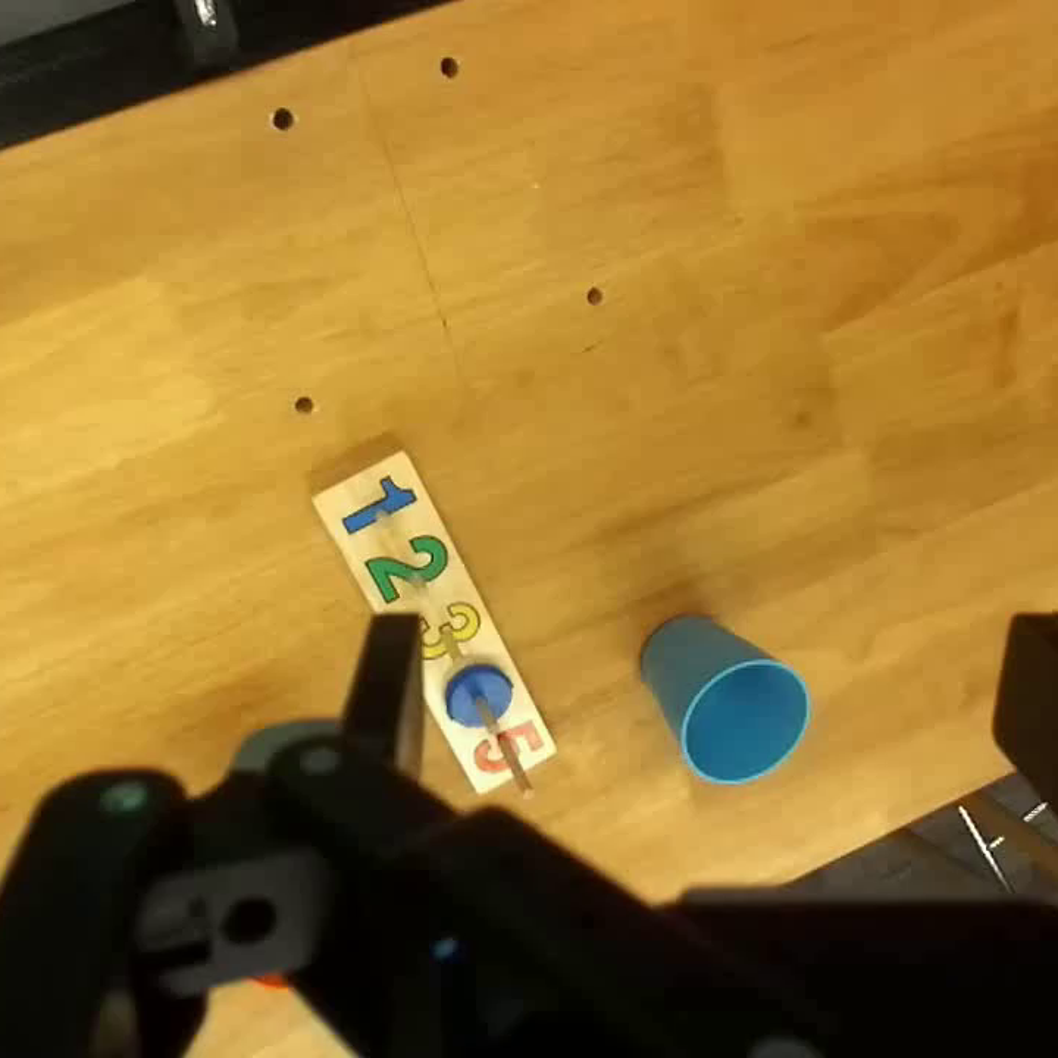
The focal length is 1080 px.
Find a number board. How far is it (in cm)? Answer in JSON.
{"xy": [376, 509], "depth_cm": 55.7}
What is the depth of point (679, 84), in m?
0.528
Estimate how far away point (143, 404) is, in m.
0.509
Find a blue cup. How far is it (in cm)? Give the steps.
Location: (741, 729)
Endpoints: (690, 616), (769, 770)
Apparent size = sqrt((769 - 690)^2 + (770 - 616)^2) = 173 px
Real size: about 9.6 cm
Depth = focal length * real size / apparent size = 1080 * 9.6 / 173 = 59.9 cm
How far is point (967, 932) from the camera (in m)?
0.091
